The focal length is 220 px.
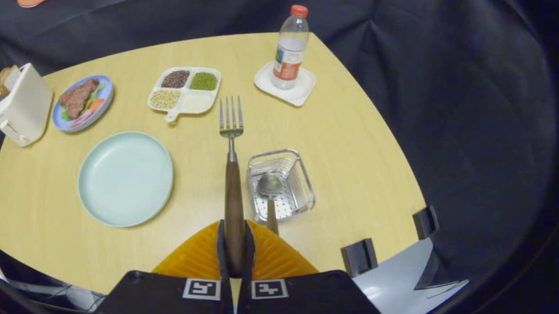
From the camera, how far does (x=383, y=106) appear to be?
945 mm

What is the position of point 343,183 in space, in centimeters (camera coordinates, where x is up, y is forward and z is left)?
(-6.0, 39.2, -12.2)

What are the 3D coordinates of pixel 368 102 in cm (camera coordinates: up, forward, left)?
(15.1, 50.8, -23.8)

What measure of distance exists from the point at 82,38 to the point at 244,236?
956 mm

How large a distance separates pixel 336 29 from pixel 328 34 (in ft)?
0.161

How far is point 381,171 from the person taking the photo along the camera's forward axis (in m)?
0.415

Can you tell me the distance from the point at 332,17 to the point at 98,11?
3.183ft

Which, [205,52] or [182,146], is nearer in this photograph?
[182,146]

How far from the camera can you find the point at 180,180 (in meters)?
0.349

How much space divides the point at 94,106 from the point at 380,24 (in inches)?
44.14

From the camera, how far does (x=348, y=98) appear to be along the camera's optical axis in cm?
50.8

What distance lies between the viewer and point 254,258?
0.311ft

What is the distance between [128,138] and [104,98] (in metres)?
0.189

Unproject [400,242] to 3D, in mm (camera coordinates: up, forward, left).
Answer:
(-200, 339, -246)

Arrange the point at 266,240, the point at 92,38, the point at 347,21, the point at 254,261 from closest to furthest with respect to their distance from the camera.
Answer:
the point at 254,261
the point at 266,240
the point at 92,38
the point at 347,21

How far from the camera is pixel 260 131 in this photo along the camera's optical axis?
428 mm

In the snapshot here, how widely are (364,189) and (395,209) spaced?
3.51 inches

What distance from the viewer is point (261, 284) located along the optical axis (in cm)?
7.0

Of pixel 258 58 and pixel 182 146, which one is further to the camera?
pixel 258 58

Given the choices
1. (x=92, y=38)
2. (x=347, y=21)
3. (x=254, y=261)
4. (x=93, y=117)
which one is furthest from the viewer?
(x=347, y=21)

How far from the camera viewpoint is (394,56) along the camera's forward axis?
0.738 m

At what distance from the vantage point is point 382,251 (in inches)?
12.92

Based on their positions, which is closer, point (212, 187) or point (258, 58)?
point (212, 187)
